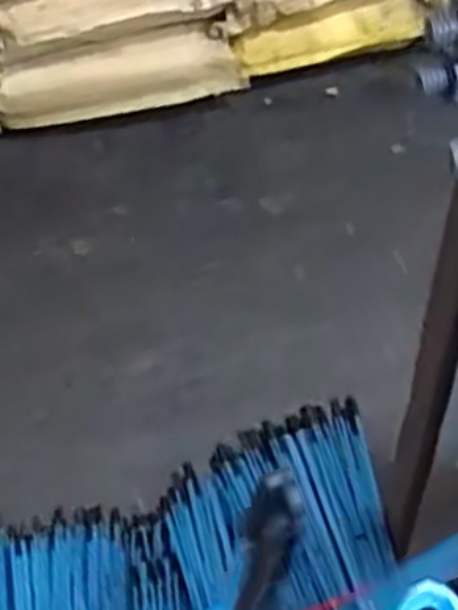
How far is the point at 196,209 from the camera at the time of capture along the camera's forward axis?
141.0 centimetres

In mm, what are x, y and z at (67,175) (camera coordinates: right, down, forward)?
(-258, -208, 1430)

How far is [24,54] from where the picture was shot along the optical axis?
1413mm

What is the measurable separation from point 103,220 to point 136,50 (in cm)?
28.7

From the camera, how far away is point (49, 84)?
145.3cm

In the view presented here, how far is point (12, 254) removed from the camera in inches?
53.04

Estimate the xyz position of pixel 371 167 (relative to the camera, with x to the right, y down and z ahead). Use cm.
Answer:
(22.1, -21.5, 141.0)

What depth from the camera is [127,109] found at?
4.930 feet

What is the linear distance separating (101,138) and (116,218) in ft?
0.56

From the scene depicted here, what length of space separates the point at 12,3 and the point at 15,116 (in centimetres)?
20.0

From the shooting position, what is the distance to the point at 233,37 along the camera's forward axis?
1.47 m

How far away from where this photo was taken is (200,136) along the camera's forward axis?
4.890 feet

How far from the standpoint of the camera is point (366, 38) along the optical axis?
151.6 centimetres

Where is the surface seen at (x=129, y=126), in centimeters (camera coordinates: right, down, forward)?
(-16.7, -30.0, 149.8)

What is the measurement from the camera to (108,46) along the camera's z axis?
143.5 centimetres

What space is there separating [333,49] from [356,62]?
0.05m
